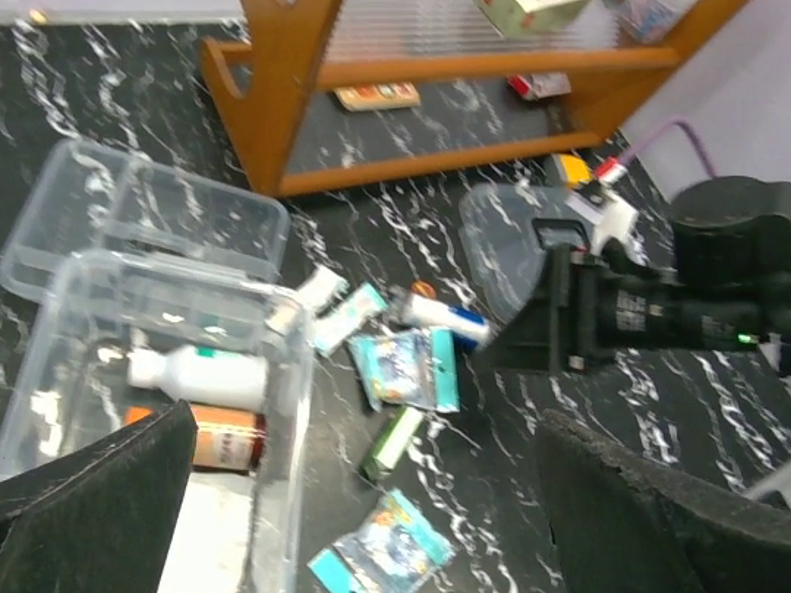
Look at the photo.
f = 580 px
(1) To stop the teal packet at [405, 368] from being pushed sideways into the medicine kit at [148, 259], which side of the teal packet at [405, 368] should a stopper go on, left or right, as the camera sees it?
(A) right
(B) left
Solution: (B)
(2) Someone behind the camera is looking at the teal packet at [405, 368]. Which way should they turn their head to see the white bottle at [210, 377], right or left?
(A) right
(B) left
Solution: (B)
(3) Should a stitched panorama frame go on the right or left edge to reveal more space on the side of the gripper opposite the medicine kit at [148, 259]?
(A) left
(B) right
Solution: (B)
